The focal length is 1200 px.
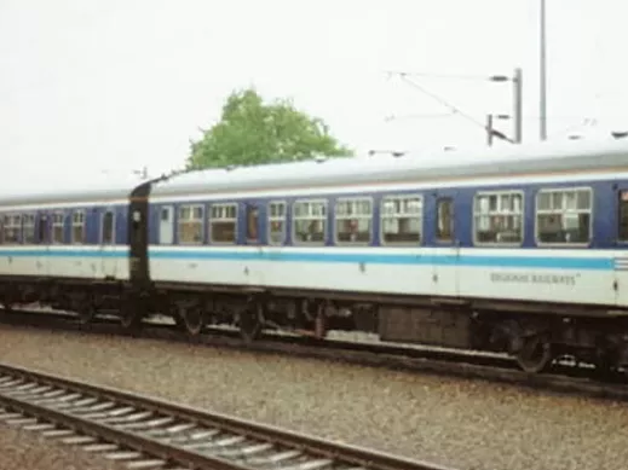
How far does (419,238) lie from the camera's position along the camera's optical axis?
1804 cm

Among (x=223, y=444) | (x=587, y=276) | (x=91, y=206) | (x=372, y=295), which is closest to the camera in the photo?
(x=223, y=444)

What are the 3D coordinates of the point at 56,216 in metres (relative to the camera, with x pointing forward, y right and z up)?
(28.88, -6.12, 0.43)

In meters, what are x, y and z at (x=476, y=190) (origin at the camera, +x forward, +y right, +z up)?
(17.10, 2.32, 0.64)

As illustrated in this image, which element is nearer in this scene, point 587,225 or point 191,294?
point 587,225

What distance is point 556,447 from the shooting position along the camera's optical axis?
11528mm

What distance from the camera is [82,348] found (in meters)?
22.5

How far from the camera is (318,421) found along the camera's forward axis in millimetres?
13500

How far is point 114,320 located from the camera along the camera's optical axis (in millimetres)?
30094

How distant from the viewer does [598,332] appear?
1537cm

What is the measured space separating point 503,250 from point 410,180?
7.89ft

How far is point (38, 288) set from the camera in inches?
1181

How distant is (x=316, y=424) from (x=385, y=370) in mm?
4717

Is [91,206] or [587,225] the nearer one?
[587,225]

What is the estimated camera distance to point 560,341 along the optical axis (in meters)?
15.9

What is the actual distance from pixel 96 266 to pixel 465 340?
11845 mm

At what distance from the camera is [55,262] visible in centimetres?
2864

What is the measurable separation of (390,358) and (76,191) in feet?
39.5

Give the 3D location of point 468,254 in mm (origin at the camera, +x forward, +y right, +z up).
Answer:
(17072, 2210, -276)

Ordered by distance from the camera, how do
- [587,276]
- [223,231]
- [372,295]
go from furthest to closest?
[223,231] > [372,295] > [587,276]

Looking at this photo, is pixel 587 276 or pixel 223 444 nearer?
pixel 223 444

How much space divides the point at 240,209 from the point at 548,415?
10.2 meters

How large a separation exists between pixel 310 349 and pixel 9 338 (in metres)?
7.68
